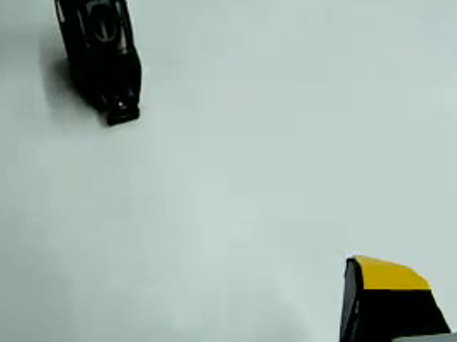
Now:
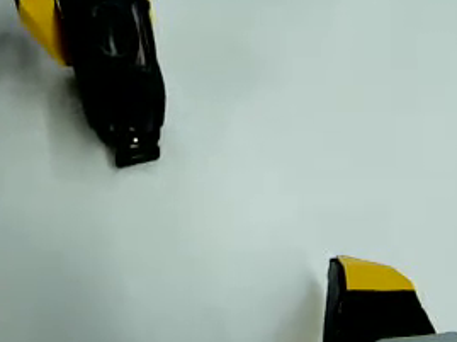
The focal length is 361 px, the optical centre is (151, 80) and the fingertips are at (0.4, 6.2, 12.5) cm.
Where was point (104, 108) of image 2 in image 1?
[94, 82]
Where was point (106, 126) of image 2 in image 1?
[97, 97]
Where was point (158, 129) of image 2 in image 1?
[137, 95]
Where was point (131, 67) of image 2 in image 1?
[116, 48]
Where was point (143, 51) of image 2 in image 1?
[124, 37]
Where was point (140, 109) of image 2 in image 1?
[122, 81]
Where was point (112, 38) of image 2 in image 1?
[104, 27]
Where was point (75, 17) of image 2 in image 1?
[71, 13]
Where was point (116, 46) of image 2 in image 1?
[107, 34]
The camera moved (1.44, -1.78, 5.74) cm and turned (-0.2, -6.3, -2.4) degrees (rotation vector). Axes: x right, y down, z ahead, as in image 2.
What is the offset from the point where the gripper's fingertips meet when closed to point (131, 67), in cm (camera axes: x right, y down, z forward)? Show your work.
In image 1: (116, 48)
Lens distortion: small
Without the rotation = (116, 48) rotated by (0.2, 6.3, 2.4) degrees = (157, 46)
Shift in x = 157 - 131 = 26 px
Pixels from centre = 157 - 151 = 6 px
Depth = (focal length × move right - pixels from centre × move ahead) / shift = (361 × 1.44 - 6 × 5.74) / 26 = (519.84 - 34.44) / 26 = 485.4 / 26 = 18.7 cm
Right of the camera = (x - centre x) × depth / focal length = (131 - 151) × 18.7 / 361 = -1.0 cm
Down from the camera = (y - centre y) × depth / focal length = (67 - 80) × 18.7 / 361 = -0.7 cm
From the fingertips = (right, down, depth) - fingertips = (-1.0, -0.7, 18.7) - (0.4, 6.2, 12.5) = (-1.4, -6.9, 6.2) cm
Between the fingers? no
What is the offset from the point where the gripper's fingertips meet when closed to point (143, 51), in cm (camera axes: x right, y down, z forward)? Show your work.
In image 1: (124, 37)
Lens distortion: small
Without the rotation = (124, 37) rotated by (0.2, 6.3, 2.4) degrees = (166, 36)
Shift in x = 166 - 143 = 23 px
Pixels from centre = 166 - 151 = 15 px
Depth = (focal length × move right - pixels from centre × move ahead) / shift = (361 × 1.44 - 15 × 5.74) / 23 = (519.84 - 86.1) / 23 = 433.74 / 23 = 18.9 cm
Right of the camera = (x - centre x) × depth / focal length = (143 - 151) × 18.9 / 361 = -0.4 cm
Down from the camera = (y - centre y) × depth / focal length = (51 - 80) × 18.9 / 361 = -1.5 cm
From the fingertips = (right, down, depth) - fingertips = (-0.4, -1.5, 18.9) - (0.4, 6.2, 12.5) = (-0.8, -7.7, 6.4) cm
Between the fingers? no
